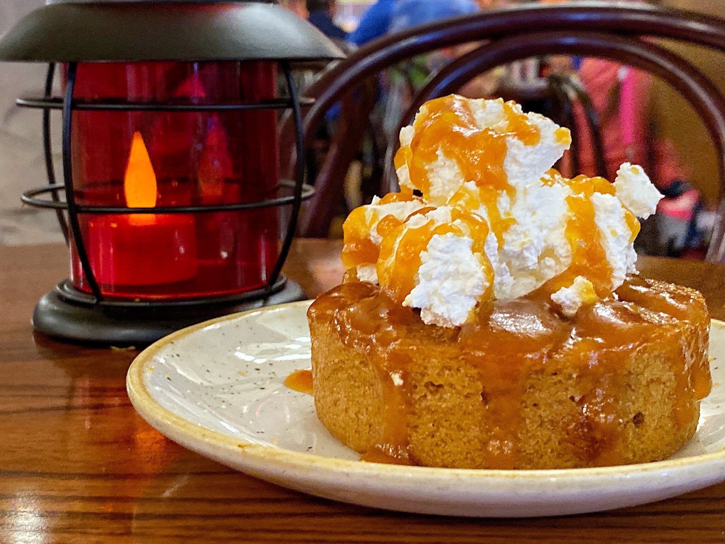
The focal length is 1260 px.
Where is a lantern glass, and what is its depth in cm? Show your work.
Position in the image: (175, 178)
Endpoints: (175, 63), (175, 298)
Size in pixels = 298 − 63 = 235 px
Physical size ≈ 8.7 cm
Distance = focal length × physical size ÷ size in pixels = 1260 × 8.7 ÷ 235 = 46.6 cm
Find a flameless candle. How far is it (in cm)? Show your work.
Position in the image: (141, 234)
Endpoints: (134, 133), (145, 284)
Size in pixels = √((145 − 134)² + (284 − 133)²) = 151 px
Physical size ≈ 5.6 cm
Distance = focal length × physical size ÷ size in pixels = 1260 × 5.6 ÷ 151 = 46.7 cm
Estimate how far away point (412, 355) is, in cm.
34.1
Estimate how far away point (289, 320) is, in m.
0.453
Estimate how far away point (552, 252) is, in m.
0.367
